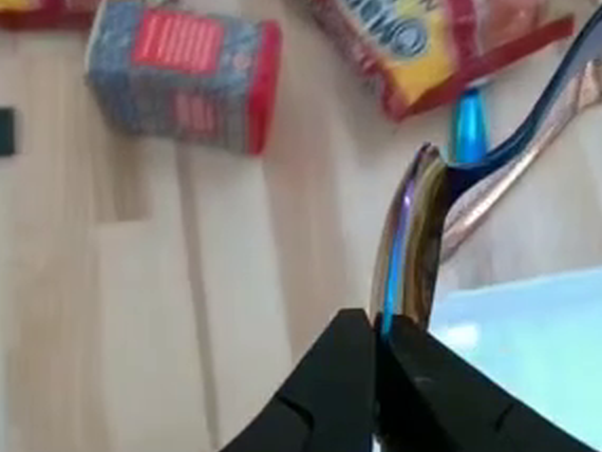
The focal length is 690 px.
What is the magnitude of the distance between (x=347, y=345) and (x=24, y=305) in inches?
11.03

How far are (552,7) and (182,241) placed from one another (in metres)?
0.256

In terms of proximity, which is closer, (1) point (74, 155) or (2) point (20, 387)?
(2) point (20, 387)

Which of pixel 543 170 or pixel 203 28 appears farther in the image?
pixel 543 170

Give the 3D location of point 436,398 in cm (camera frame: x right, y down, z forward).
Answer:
(1.5, 1.9, 7.4)

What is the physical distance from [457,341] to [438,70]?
134mm

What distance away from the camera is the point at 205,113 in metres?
0.322

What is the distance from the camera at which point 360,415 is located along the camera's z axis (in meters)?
0.070

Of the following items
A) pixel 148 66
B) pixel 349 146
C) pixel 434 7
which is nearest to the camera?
pixel 148 66

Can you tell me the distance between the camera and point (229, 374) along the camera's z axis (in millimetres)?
330

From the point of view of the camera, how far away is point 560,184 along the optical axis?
0.370 m

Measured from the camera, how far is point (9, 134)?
352mm

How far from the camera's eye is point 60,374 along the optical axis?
1.064ft

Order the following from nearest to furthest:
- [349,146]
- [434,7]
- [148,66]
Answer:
[148,66] → [434,7] → [349,146]

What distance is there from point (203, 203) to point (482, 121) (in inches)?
6.14

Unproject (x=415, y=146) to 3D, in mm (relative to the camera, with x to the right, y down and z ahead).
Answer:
(62, -43, 370)

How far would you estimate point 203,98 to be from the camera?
308 millimetres

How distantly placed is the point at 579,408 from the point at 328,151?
181 millimetres

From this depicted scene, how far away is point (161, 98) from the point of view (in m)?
0.315

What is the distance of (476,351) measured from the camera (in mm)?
339

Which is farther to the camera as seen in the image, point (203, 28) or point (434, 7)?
point (434, 7)

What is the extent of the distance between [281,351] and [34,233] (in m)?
0.136

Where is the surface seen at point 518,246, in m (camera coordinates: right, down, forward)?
(0.114, 0.010, 0.358)
